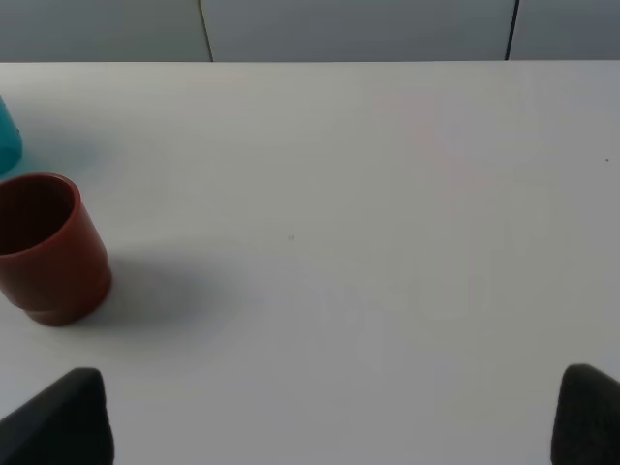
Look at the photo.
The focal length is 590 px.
From the viewpoint of this photo, the spot at 511,384 is 37.7 centimeters away.
The camera is separated from the spot at 291,426 by 36.2 centimeters.
In the comparison between the spot at 572,157 and the spot at 77,422, the closer to the camera is the spot at 77,422.
The nearer to the camera, of the spot at 185,370 and the spot at 271,209, is the spot at 185,370.
